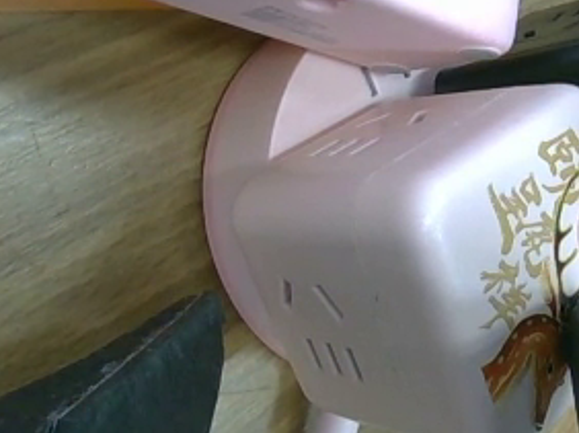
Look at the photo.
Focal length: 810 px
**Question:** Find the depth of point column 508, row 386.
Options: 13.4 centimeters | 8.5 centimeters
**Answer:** 13.4 centimeters

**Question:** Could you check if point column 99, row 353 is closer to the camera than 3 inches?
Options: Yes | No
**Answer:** No

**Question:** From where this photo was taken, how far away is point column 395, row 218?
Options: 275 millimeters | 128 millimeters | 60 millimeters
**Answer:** 128 millimeters

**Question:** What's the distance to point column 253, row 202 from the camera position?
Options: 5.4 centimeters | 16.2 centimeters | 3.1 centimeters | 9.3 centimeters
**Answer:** 16.2 centimeters

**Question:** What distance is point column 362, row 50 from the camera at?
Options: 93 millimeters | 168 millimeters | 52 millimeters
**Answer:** 168 millimeters

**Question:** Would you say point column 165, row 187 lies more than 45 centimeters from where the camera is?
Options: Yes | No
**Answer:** No

